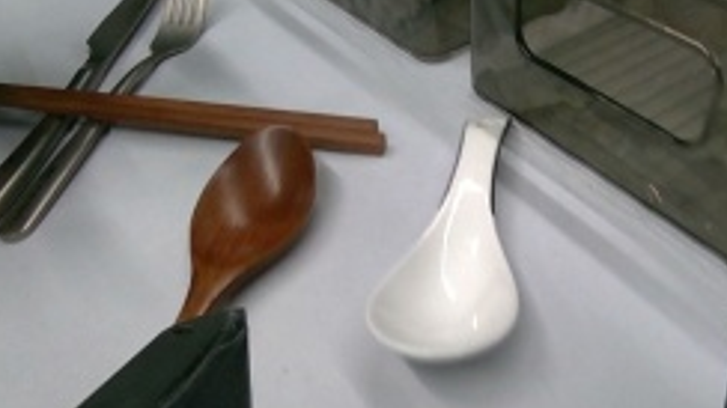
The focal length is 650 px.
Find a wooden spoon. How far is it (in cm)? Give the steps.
Position in the image: (254, 204)
Edge pixels: (191, 278), (308, 146)
Apparent size = sqrt((308 - 191)^2 + (278 - 146)^2) = 176 px
Actual size: about 6.3 cm
Depth = focal length * actual size / apparent size = 650 * 6.3 / 176 = 23.3 cm
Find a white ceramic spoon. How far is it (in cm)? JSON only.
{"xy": [442, 308], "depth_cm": 18.7}
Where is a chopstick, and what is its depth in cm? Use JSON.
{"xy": [338, 132], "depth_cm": 25.5}
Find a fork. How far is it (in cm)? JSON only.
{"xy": [183, 22], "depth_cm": 33.8}
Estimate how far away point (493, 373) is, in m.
0.185
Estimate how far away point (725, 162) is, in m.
0.183
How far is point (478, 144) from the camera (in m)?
0.232
